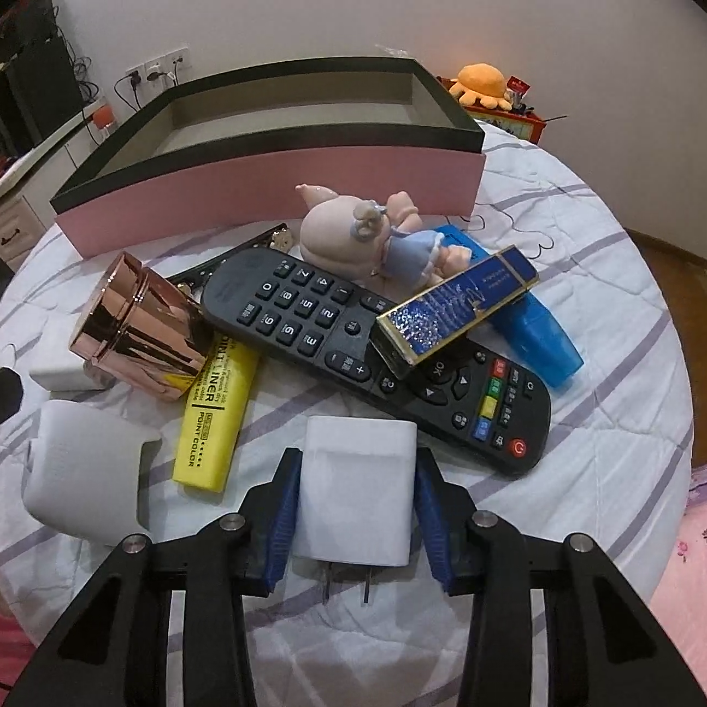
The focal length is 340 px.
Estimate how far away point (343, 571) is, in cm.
10.2
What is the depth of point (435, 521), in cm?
8.3
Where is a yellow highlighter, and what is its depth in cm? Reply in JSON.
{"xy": [216, 407], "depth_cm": 12.1}
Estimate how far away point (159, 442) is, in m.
0.12
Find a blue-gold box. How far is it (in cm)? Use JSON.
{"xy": [460, 305], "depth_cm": 11.3}
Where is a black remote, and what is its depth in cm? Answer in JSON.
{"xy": [321, 342], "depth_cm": 12.0}
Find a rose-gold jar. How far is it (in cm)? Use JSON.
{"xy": [143, 327], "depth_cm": 10.5}
